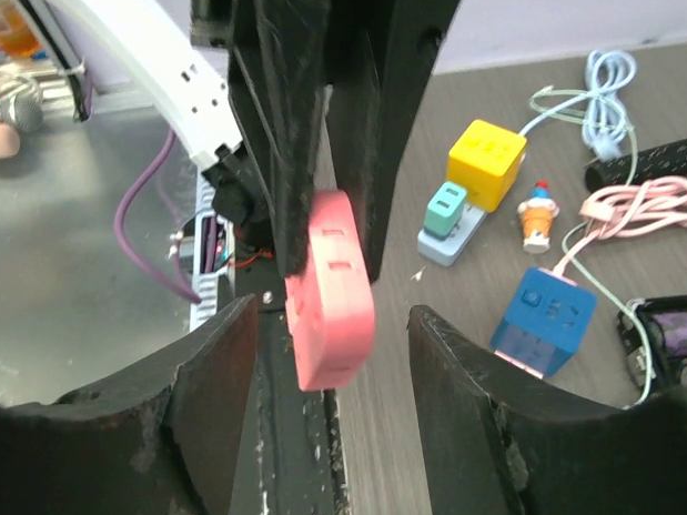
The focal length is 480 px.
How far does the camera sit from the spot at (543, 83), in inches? 25.8 inches
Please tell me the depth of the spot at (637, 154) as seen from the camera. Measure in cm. 53.4 centimeters
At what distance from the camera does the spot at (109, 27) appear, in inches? 14.2 inches
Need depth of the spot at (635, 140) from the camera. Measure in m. 0.590 meters
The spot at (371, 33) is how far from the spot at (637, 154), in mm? 513 millimeters
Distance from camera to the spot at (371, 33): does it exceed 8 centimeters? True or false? true
